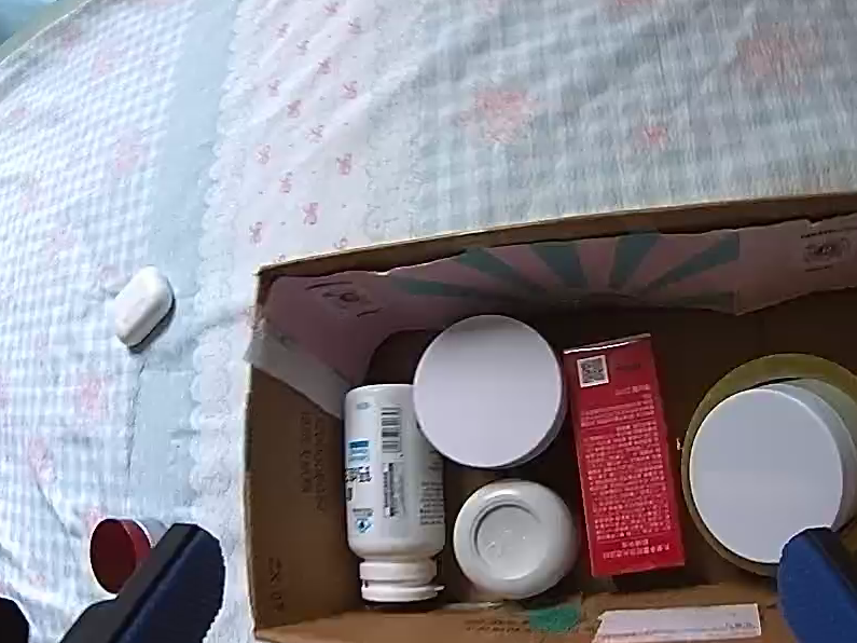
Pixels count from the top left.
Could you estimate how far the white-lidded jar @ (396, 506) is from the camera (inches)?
The camera is separated from the white-lidded jar @ (396, 506) by 12.0 in.
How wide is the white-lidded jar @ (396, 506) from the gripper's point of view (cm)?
The real width of the white-lidded jar @ (396, 506) is roughly 4.7 cm.
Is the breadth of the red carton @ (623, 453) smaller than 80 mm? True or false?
True
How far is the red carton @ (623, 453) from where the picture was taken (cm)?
Relative to the camera, the red carton @ (623, 453) sits at a depth of 28.4 cm.
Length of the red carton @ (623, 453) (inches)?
At its longest, the red carton @ (623, 453) measures roughly 4.0 in.
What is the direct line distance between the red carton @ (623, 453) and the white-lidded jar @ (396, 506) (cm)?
The estimated distance from the white-lidded jar @ (396, 506) to the red carton @ (623, 453) is 10.9 cm.
